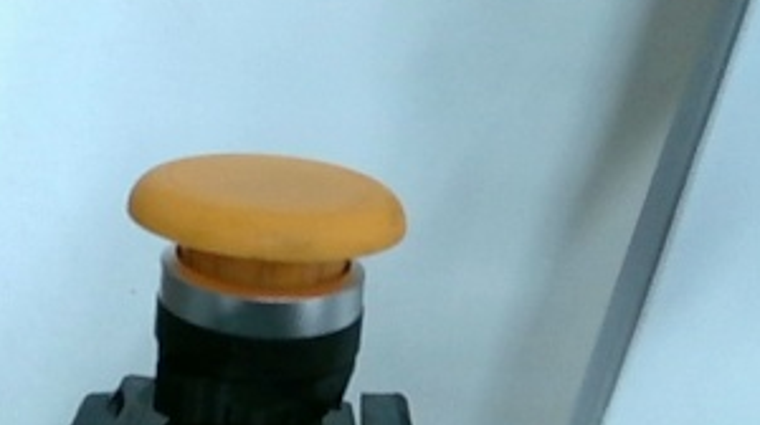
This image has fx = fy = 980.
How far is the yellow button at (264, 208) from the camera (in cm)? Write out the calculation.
Physical span ≈ 3.9 cm
Endpoints: (130, 205), (401, 213)
Span in the image = sqrt((401 - 130)^2 + (213 - 205)^2) = 271 px
Distance = focal length * physical span / span in the image = 980 * 3.9 / 271 = 14.1 cm
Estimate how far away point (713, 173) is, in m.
0.192
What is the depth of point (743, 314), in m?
0.197
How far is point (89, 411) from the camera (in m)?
0.152
